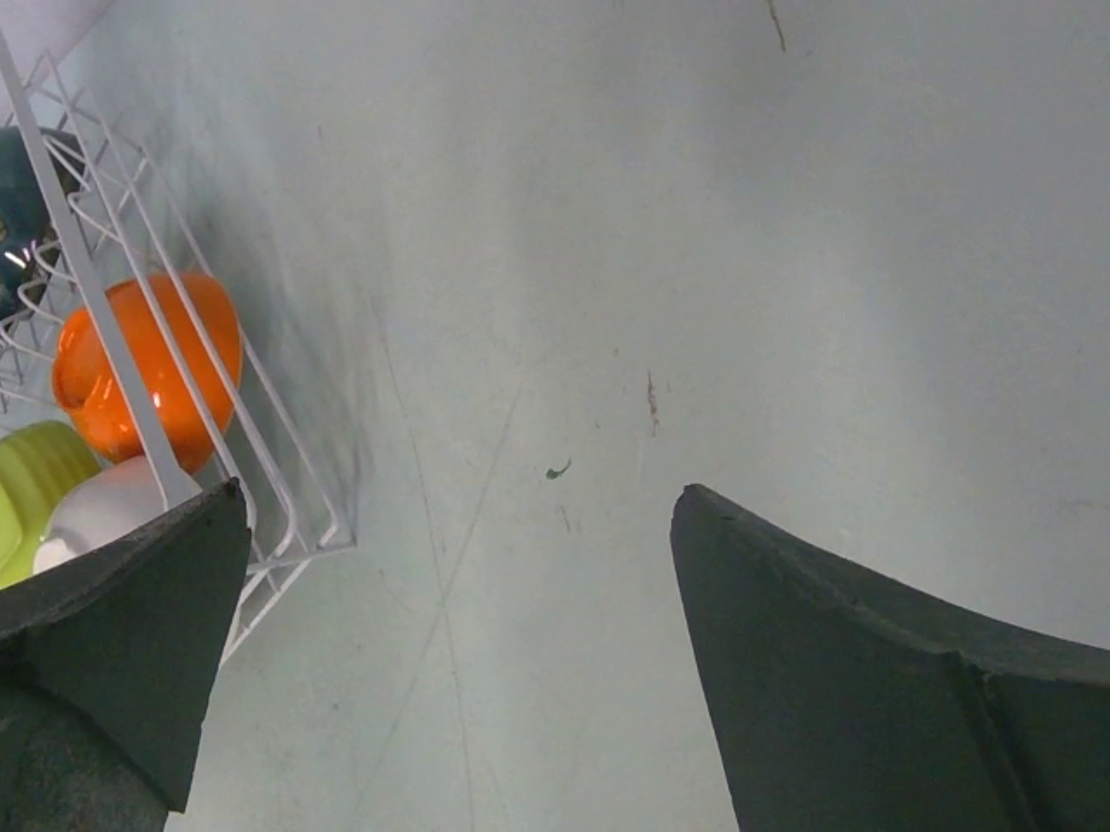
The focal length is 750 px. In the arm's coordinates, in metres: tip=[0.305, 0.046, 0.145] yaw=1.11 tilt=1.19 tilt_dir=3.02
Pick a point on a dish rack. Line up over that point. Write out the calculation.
Dish rack: at (267, 463)
Spot straight below the gripper: (711, 520)
Error right in the image ≈ -0.219 m
Error up in the image ≈ 0.033 m
Image right, in the arm's axes = (cos(yaw), sin(yaw)) = (cos(1.11), sin(1.11)) = (0.445, 0.896)
Image up, in the arm's axes = (-sin(yaw), cos(yaw)) = (-0.896, 0.445)
Move = error right · image right + error up · image up = -0.219 · (0.445, 0.896) + 0.033 · (-0.896, 0.445) = (-0.127, -0.182) m
Target = tip + move = (0.305, 0.046) + (-0.127, -0.182) = (0.178, -0.136) m
Distance to move = √((-0.127)² + (-0.182)²) = 0.222 m
Lined up to begin with (within 0.02 m)? 0.222 ≥ 0.02, so no
